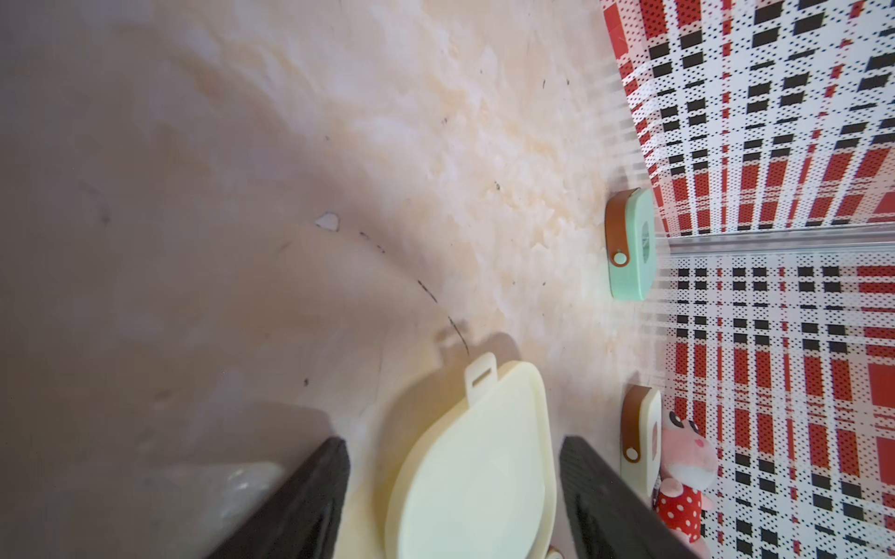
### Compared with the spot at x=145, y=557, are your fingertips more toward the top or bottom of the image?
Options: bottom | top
top

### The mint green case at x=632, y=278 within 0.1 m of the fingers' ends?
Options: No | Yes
No

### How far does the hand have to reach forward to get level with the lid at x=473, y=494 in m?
0.017 m

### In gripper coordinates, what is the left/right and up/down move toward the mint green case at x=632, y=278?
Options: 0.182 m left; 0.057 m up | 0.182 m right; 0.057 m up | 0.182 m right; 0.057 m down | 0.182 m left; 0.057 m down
0.182 m right; 0.057 m down

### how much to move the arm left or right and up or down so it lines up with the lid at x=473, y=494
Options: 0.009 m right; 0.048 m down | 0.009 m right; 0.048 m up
0.009 m right; 0.048 m down

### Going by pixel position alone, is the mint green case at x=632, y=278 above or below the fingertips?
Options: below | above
above

